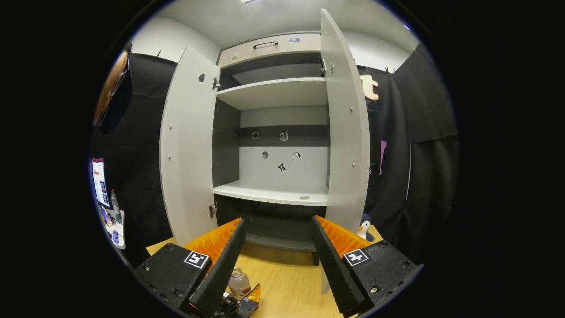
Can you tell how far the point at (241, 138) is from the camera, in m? Approx. 0.850 m.
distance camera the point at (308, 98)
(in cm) Approx. 61.5 cm.
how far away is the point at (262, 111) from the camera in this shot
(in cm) Approx. 80.5 cm.
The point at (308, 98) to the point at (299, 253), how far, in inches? Approx. 31.1 in.
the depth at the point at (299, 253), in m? Approx. 0.511 m.
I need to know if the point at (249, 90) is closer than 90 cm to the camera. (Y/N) Y.
